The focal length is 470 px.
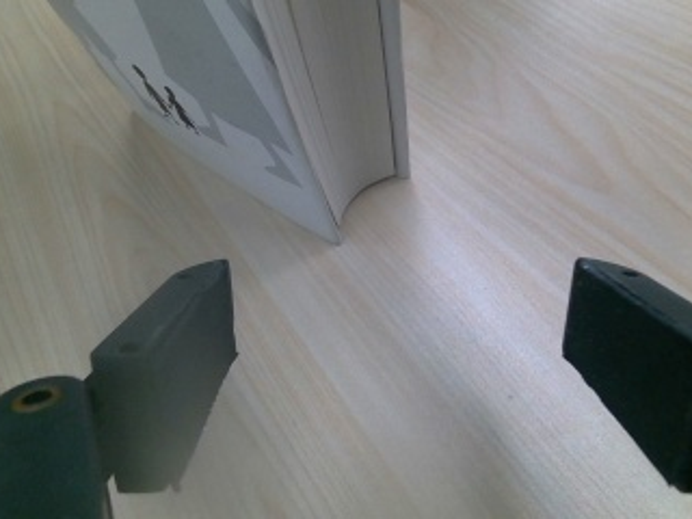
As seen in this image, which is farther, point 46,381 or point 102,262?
point 102,262

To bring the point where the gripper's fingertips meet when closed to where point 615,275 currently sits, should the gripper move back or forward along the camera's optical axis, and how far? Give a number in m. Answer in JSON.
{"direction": "back", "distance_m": 0.025}

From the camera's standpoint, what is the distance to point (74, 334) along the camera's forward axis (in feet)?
0.64

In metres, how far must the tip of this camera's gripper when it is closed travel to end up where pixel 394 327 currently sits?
0.07

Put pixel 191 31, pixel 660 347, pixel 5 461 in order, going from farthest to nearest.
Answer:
pixel 191 31, pixel 660 347, pixel 5 461

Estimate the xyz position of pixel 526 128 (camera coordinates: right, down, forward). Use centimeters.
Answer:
(7.9, -5.8, 20.4)

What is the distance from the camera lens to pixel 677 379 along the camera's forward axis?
0.07 m

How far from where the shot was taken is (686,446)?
6.9 cm

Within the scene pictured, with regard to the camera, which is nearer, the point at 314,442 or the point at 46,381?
the point at 46,381

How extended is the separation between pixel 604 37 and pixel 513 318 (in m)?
0.15

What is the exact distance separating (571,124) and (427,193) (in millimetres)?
71

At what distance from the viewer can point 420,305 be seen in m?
0.18

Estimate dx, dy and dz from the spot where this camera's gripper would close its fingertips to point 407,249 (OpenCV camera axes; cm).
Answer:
(1.3, -1.0, 7.5)

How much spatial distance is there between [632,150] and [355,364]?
14.3cm

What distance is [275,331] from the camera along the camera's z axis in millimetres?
181

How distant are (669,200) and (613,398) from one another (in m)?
0.13

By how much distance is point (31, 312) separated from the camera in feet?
0.67

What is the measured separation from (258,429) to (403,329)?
0.204 ft

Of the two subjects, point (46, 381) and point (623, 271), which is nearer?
point (46, 381)

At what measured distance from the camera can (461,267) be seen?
0.18m

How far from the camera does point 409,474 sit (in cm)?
15.1

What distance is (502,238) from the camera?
0.599 ft

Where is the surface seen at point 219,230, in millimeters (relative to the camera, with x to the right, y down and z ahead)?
(-55, -13, 207)

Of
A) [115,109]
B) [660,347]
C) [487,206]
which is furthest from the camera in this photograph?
[115,109]

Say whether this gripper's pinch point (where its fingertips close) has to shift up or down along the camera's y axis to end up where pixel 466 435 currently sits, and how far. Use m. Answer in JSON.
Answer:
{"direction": "down", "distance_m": 0.052}

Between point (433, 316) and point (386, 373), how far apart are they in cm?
2.7

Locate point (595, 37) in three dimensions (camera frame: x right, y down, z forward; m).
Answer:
(0.120, -0.106, 0.221)
